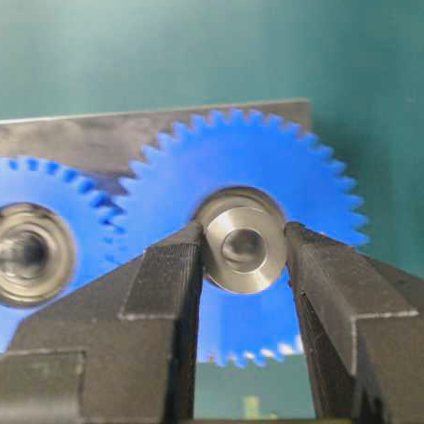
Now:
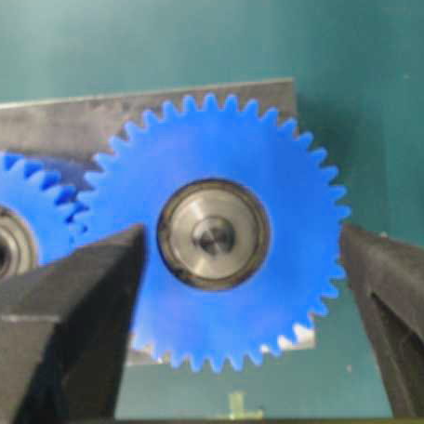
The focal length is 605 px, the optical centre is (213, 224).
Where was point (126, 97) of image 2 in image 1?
[153, 113]
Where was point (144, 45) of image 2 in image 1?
[170, 66]
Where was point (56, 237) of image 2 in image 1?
[94, 238]
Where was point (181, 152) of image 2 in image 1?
[211, 161]
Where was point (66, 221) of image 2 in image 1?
[104, 223]
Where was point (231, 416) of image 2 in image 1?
[248, 416]
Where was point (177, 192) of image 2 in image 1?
[206, 198]
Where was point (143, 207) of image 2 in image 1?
[175, 211]
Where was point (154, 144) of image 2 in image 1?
[187, 153]
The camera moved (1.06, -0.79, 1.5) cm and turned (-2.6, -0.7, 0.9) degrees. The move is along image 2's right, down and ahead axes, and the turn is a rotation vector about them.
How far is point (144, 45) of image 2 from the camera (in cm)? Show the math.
Same point in image 1: (170, 66)
Lens distortion: small
Corrected for the turn = (170, 66) rotated by (2.6, 0.7, -0.9) degrees = (174, 37)
Shift in x = 174 − 144 = 30 px
Pixels from centre = 174 − 213 = -39 px
Depth = (focal length × move right − pixels from centre × move ahead) / shift = (605 × 1.06 − (-39) × 1.5) / 30 = (641.3 − (-58.5)) / 30 = 699.8 / 30 = 23.3 cm
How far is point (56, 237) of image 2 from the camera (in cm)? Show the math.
Same point in image 1: (94, 238)
Lens distortion: small
Corrected for the turn = (94, 238) rotated by (2.6, 0.7, -0.9) degrees = (102, 212)
Shift in x = 102 − 56 = 46 px
Pixels from centre = 102 − 213 = -111 px
Depth = (focal length × move right − pixels from centre × move ahead) / shift = (605 × 1.06 − (-111) × 1.5) / 46 = (641.3 − (-166.5)) / 46 = 807.8 / 46 = 17.6 cm
